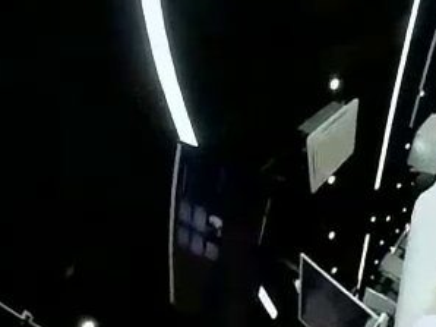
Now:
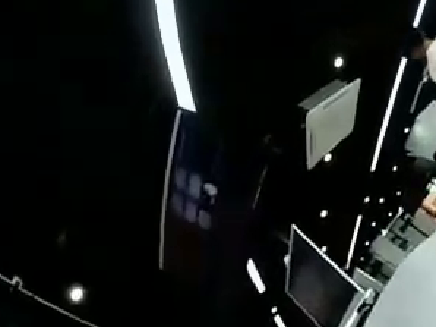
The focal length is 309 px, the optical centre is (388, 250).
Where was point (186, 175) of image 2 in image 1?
[190, 208]
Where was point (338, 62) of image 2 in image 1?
[334, 84]
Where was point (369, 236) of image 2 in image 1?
[378, 255]
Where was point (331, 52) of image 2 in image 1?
[327, 72]
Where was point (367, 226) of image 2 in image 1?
[376, 245]
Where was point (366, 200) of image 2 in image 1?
[372, 219]
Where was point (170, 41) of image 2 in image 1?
[166, 73]
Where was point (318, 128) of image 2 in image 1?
[319, 151]
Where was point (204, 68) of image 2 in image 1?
[201, 97]
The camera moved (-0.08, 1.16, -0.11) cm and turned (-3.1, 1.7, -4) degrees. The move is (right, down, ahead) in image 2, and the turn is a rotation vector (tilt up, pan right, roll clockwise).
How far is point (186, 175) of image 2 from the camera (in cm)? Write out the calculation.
Match in image 1: (190, 208)
Lens distortion: too large to triangulate
Depth: about 70.8 cm
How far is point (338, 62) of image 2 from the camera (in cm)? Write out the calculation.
Match in image 1: (334, 84)
Lens distortion: too large to triangulate
Depth: about 301.2 cm
